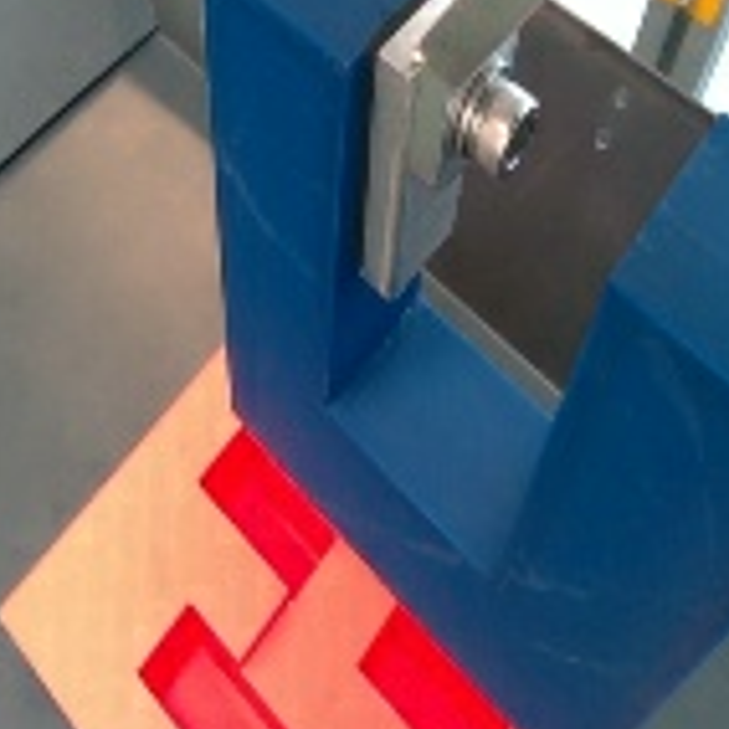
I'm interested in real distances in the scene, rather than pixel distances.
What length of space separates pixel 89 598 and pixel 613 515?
300mm

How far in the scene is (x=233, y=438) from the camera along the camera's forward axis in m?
0.40

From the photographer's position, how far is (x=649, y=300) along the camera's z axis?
95mm

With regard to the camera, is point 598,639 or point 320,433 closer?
point 598,639

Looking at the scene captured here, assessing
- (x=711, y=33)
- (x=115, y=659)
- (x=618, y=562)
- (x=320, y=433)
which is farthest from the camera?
(x=711, y=33)

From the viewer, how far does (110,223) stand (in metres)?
0.52

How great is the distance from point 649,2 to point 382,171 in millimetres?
383

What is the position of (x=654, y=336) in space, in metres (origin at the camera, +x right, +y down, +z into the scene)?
(0.033, -0.003, 0.096)

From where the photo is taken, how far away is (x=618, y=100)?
0.41 metres

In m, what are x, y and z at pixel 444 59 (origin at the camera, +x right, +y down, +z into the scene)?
(0.010, -0.031, 0.108)

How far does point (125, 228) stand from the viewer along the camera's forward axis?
515mm

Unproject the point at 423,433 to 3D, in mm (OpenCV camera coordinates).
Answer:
(11, 10, 163)

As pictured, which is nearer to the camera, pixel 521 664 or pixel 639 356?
pixel 639 356

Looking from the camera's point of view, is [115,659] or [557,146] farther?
[557,146]

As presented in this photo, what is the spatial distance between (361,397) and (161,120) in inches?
17.19

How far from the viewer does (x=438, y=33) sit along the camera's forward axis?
0.358 feet

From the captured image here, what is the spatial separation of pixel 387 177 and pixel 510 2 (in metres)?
0.03

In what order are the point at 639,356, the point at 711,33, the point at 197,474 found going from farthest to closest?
the point at 711,33, the point at 197,474, the point at 639,356

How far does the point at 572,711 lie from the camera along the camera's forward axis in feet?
0.52

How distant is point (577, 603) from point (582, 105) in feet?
1.06

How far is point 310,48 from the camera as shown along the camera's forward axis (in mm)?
112

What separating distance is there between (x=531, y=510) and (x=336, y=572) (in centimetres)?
26.6

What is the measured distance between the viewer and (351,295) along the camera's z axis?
146 mm
